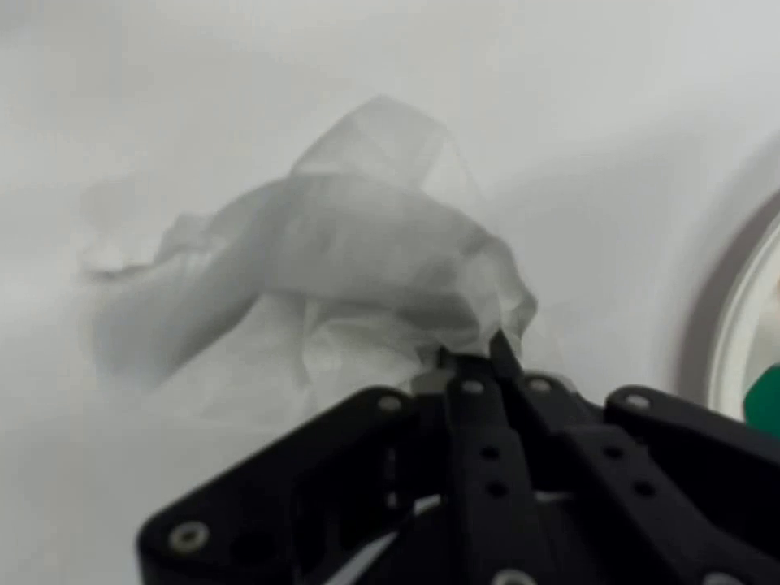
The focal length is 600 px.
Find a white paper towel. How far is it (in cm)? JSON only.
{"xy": [292, 299], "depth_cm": 16.5}
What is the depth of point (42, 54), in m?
0.143
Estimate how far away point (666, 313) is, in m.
0.196
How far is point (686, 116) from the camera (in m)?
0.179
